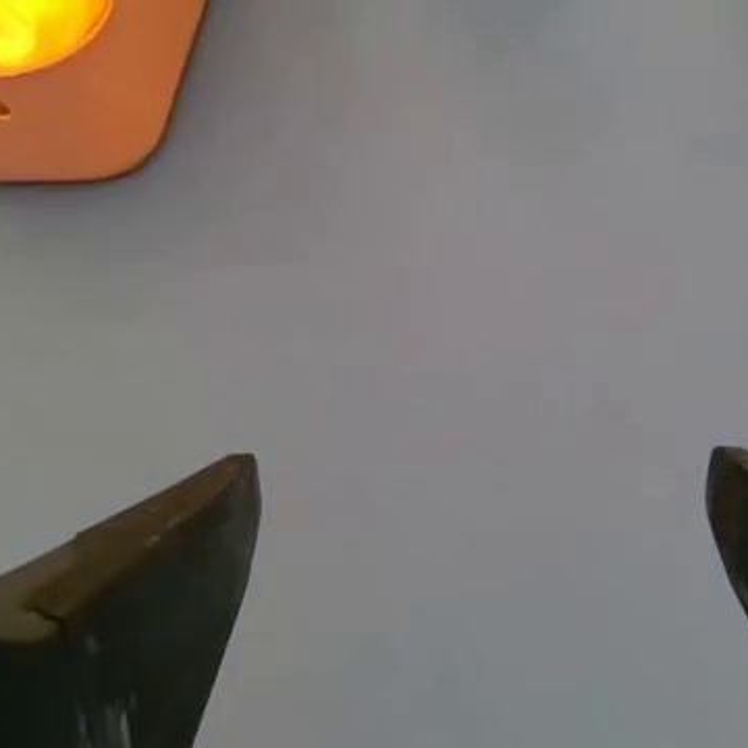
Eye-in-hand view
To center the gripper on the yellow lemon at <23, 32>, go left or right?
left

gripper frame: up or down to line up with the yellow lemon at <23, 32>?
up

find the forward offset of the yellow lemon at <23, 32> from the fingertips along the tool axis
about 21 centimetres

